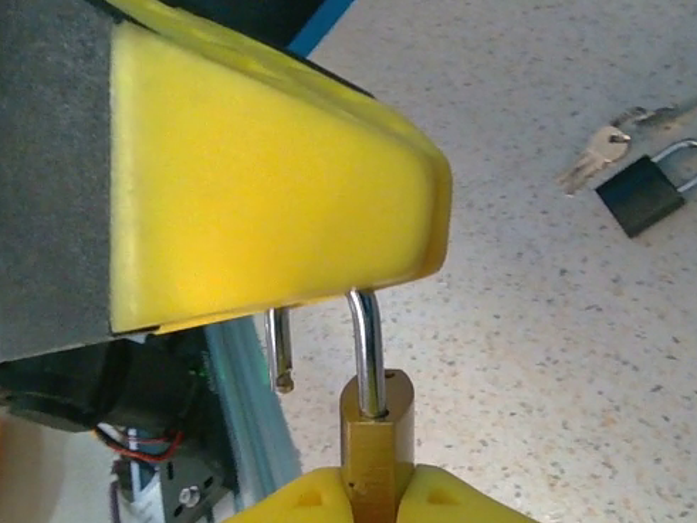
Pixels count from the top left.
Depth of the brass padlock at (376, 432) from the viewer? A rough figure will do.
8 cm

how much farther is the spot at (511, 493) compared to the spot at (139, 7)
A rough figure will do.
17 cm

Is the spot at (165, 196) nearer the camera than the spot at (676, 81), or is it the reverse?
the spot at (165, 196)

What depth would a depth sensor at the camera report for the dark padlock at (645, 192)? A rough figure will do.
25 cm

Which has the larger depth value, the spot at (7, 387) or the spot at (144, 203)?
the spot at (7, 387)

